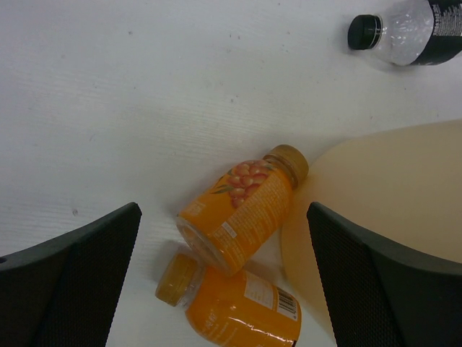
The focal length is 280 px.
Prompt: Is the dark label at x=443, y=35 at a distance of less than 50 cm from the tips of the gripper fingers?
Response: Yep.

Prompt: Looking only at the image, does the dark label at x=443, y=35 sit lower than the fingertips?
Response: Nope.

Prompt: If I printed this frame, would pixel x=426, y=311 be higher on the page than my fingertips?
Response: Nope.

